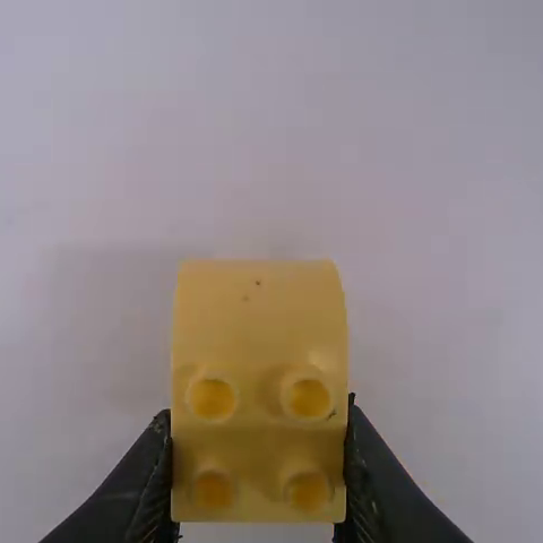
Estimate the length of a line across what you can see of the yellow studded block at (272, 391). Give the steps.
Actual size ≈ 3.2 cm
Edge pixels: (172, 391), (346, 391)
Size in pixels = 346 - 172 = 174 px
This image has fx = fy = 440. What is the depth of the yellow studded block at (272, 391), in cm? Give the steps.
Depth = focal length · actual size / size in pixels = 440 · 3.2 / 174 = 8.1 cm
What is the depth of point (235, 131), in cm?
12.9
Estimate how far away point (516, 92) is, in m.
0.13
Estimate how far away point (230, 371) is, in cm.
8.1
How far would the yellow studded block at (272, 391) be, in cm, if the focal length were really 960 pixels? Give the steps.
Depth = focal length · actual size / size in pixels = 960 · 3.2 / 174 = 17.7 cm
